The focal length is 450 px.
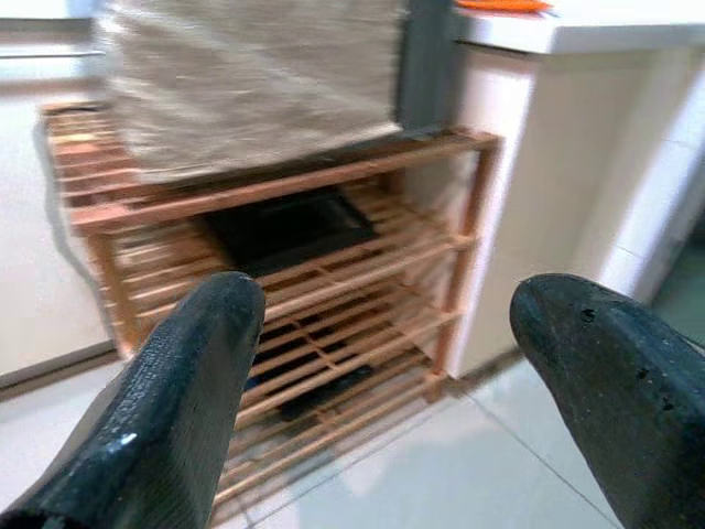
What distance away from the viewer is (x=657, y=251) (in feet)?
3.539

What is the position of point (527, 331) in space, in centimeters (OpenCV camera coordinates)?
(3.8, 1.5, 9.7)

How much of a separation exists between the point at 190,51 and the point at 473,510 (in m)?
0.877

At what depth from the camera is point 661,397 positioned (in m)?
0.062

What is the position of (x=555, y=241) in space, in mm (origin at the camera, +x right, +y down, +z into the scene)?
(427, -39, 934)

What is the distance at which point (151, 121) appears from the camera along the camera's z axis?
1.442 feet

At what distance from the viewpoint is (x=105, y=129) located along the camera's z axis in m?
0.774

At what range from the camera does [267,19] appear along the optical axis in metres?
0.451

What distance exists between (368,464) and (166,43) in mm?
820

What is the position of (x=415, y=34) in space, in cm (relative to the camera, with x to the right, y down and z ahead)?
(8.0, -28.5, 56.2)

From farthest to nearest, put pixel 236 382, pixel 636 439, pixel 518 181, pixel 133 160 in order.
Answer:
pixel 518 181 > pixel 133 160 > pixel 236 382 > pixel 636 439

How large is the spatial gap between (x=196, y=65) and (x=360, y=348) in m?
0.583

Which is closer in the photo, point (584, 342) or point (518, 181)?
point (584, 342)

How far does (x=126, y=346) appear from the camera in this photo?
0.530 m

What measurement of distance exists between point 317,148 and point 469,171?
0.321 m

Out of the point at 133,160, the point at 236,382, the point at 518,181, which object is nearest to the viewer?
the point at 236,382

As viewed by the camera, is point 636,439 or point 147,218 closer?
point 636,439

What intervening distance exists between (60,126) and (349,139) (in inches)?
21.81

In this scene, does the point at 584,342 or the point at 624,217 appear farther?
the point at 624,217

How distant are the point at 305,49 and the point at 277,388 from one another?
57.1 centimetres

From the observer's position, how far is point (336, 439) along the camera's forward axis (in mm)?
918

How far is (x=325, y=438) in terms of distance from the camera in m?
0.904

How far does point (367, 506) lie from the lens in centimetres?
84.2
